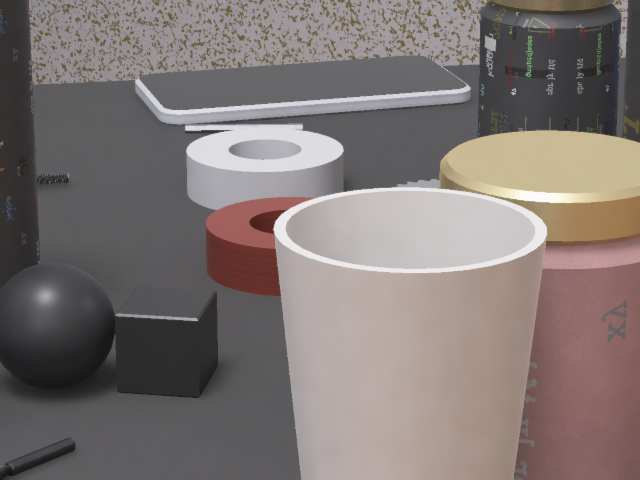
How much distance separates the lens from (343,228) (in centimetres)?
60.1

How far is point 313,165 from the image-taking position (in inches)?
37.04

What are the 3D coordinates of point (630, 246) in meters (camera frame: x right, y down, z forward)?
(0.085, 0.002, 0.607)

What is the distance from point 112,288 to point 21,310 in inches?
4.71

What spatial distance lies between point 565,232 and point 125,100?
0.547m

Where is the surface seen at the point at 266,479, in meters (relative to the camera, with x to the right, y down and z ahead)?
(-0.017, 0.074, 0.685)

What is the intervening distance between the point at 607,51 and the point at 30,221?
0.899 ft

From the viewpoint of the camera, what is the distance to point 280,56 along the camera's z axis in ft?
12.637

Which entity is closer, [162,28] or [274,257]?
[274,257]

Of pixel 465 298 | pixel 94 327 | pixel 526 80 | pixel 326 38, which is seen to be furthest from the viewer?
pixel 326 38

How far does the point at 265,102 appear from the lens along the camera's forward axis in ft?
3.546

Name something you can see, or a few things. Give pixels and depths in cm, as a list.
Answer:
- ball [54, 325]: 73.1 cm

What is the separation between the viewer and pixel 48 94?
1128 millimetres

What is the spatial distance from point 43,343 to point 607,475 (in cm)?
20.7

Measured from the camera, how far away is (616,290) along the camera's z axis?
0.605 metres

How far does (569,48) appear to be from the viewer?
3.031 ft

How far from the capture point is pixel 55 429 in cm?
72.2

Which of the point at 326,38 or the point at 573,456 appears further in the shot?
the point at 326,38
